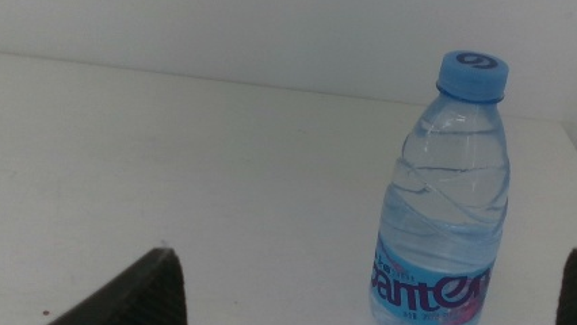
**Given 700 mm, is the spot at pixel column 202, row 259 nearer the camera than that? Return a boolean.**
True

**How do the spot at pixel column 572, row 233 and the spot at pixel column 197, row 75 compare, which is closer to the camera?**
That's the spot at pixel column 572, row 233.

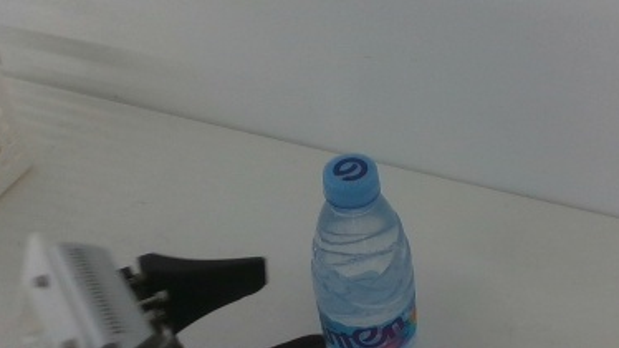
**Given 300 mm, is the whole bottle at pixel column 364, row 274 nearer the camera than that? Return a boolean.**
False

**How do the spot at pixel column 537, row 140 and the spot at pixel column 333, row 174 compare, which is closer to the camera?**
That's the spot at pixel column 333, row 174.

